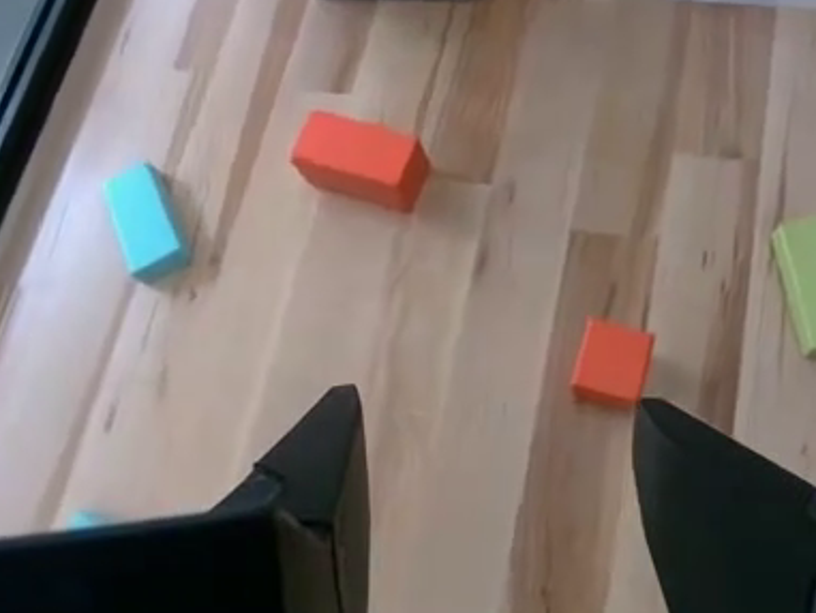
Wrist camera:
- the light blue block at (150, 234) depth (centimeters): 36.0
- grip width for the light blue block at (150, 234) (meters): 0.032
